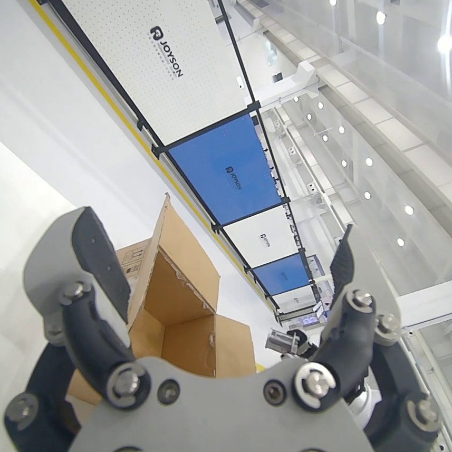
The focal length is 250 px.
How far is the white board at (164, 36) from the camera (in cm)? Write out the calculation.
True size ≈ 91.3 cm
Edge pixels: (112, 71), (209, 7)
Size in pixels = √((209 − 112)² + (71 − 7)²) = 116 px
Distance from the camera = focal length × true size ÷ size in pixels = 250 × 91.3 ÷ 116 = 196.8 cm
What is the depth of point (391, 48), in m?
4.934
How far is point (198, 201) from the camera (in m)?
3.282
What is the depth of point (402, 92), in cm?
513.4
